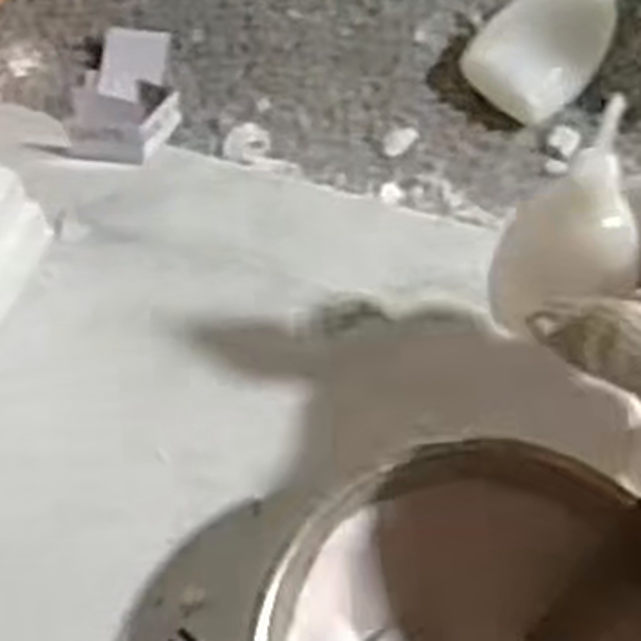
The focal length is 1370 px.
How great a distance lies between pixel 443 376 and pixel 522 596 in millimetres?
90

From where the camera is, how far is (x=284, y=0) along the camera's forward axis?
0.584 metres

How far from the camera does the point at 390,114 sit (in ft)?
1.863

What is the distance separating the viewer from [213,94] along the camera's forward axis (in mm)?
566

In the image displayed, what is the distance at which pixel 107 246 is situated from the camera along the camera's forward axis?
529 mm

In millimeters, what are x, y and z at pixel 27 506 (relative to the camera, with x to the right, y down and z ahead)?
(-106, 67, 489)

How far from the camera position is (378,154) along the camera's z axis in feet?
1.840

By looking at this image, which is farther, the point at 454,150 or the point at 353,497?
the point at 454,150

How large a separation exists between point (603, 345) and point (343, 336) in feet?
0.416

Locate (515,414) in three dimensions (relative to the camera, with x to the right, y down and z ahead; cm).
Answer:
(7.0, 3.4, 50.2)

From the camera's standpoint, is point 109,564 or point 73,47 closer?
point 109,564

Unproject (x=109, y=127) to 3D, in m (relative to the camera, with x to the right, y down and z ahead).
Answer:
(-0.083, -0.076, 0.536)

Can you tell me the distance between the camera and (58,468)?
0.496 meters

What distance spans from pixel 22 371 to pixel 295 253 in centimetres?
11.5

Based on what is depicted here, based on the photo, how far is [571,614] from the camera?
0.454 m

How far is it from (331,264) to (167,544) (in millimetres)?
126

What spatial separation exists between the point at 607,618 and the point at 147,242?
22.0 cm

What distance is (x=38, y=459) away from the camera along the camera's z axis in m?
0.496

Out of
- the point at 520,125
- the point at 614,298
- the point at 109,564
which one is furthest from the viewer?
the point at 520,125

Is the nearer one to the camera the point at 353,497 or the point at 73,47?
the point at 353,497

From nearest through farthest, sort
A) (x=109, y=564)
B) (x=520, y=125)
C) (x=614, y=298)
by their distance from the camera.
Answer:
1. (x=614, y=298)
2. (x=109, y=564)
3. (x=520, y=125)

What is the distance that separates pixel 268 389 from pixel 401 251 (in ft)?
0.251

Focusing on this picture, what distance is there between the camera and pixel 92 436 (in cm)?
50.2
